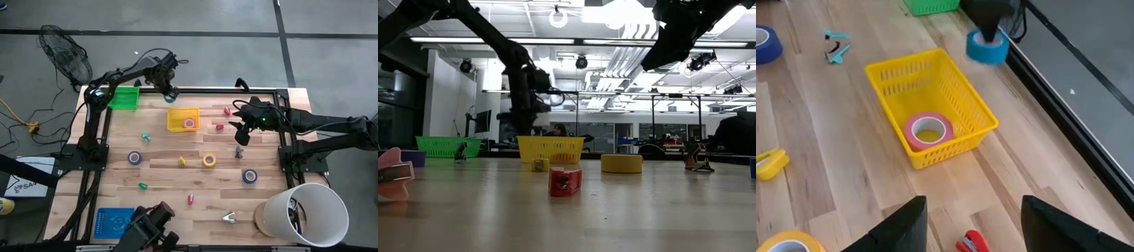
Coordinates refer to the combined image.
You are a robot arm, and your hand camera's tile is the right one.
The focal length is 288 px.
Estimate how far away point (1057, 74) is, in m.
1.852
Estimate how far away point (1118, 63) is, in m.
2.006
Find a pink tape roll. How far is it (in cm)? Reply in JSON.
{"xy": [926, 130], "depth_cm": 37.8}
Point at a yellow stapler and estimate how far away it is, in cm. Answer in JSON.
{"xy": [767, 163], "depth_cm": 31.6}
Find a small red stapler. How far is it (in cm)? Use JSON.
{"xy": [972, 250], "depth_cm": 29.6}
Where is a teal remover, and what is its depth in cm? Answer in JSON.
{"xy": [837, 46], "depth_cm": 45.2}
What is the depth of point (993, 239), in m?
0.316
